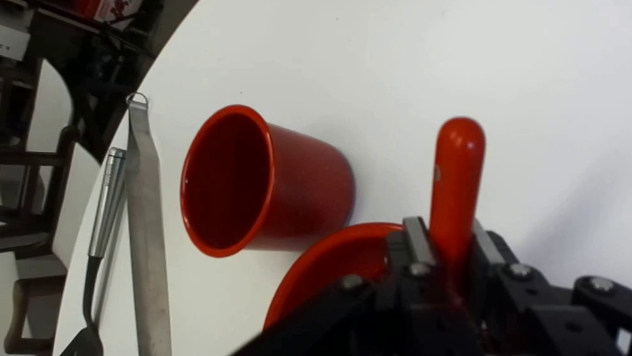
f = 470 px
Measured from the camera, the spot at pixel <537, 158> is 23.7 cm away.
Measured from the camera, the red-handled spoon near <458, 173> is 13.4 cm away.
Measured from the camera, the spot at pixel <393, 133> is 30.3 cm away.
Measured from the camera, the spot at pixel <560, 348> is 8.7 cm away.
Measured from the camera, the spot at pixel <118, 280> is 54.6 cm away.
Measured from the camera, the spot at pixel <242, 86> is 42.6 cm away.
